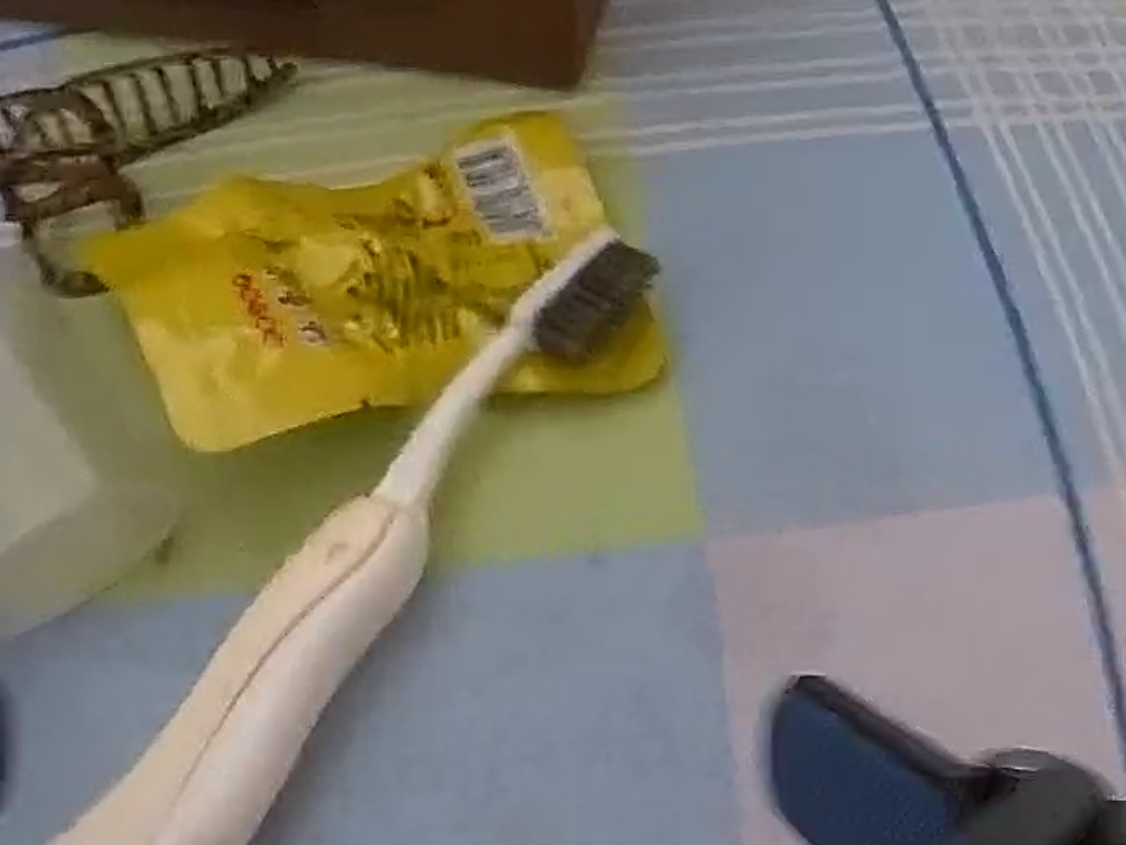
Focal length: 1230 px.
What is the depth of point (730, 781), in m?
0.202
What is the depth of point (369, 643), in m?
0.216
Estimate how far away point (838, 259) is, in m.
0.255
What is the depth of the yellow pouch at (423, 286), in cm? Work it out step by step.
Physical size ≈ 9.8 cm
Opposite edges: (139, 349), (625, 242)
Apparent size = √((625 - 139)² + (349 - 242)²) = 498 px
Distance from the camera = focal length · physical size / apparent size = 1230 · 9.8 / 498 = 24.2 cm
